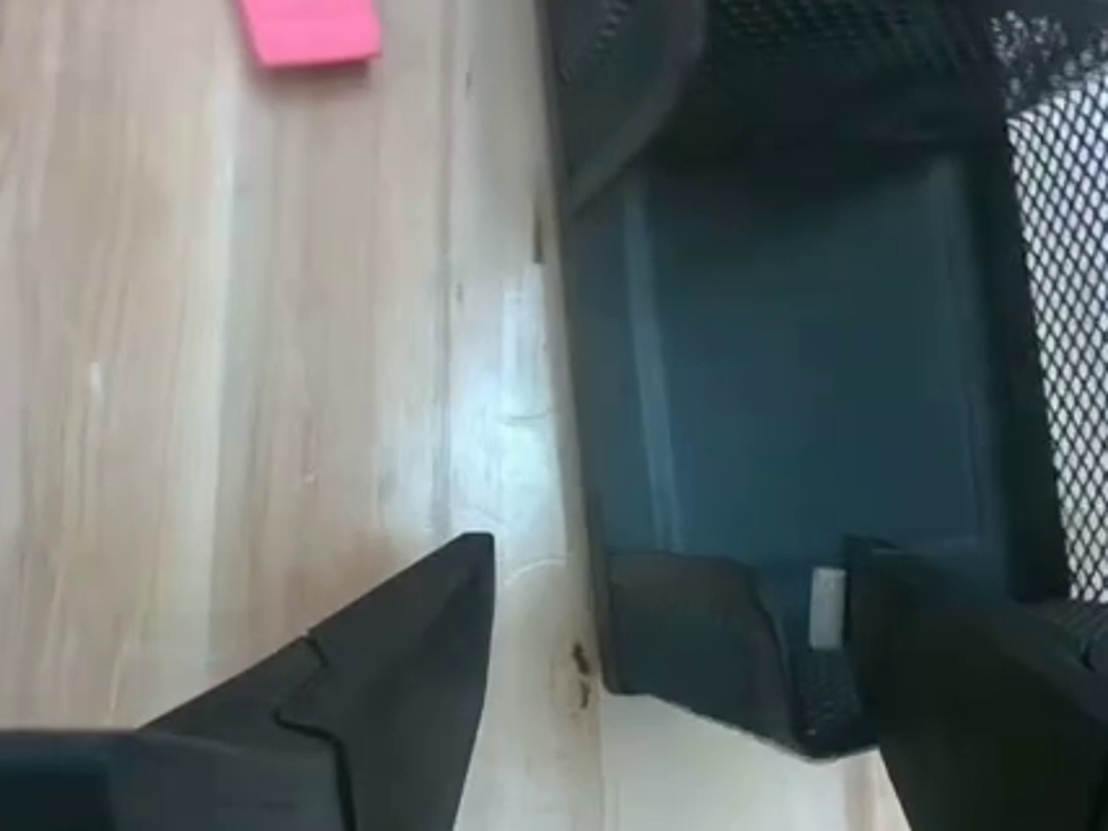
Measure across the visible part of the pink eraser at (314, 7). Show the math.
Real span ≈ 2.0 cm
Endpoints: (242, 7), (371, 7)
Span in the image = 371 − 242 = 129 px
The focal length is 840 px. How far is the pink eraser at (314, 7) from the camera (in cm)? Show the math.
Distance from the camera = focal length × real span / span in the image = 840 × 2.0 / 129 = 13.0 cm
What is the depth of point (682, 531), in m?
0.151
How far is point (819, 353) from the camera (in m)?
0.166
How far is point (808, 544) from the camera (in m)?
0.160
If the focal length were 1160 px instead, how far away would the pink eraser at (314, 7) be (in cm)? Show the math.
Distance from the camera = focal length × real span / span in the image = 1160 × 2.0 / 129 = 18.0 cm
